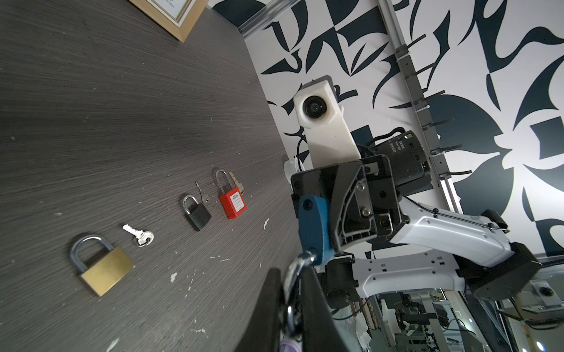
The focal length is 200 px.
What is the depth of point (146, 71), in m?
0.309
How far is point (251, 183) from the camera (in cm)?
46.5
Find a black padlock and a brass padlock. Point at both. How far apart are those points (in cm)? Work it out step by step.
Black padlock: at (198, 215), depth ~ 29.9 cm
Brass padlock: at (102, 275), depth ~ 18.8 cm
Offset in the image plane ~ 5.0 cm
Depth offset = 29.9 - 18.8 = 11.1 cm
Straight-line distance = sqrt(offset in the image plane**2 + depth offset**2) = sqrt(5.0**2 + 11.1**2) = 12.2 cm
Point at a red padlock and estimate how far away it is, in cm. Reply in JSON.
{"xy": [232, 201], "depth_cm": 36.1}
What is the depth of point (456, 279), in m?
0.351
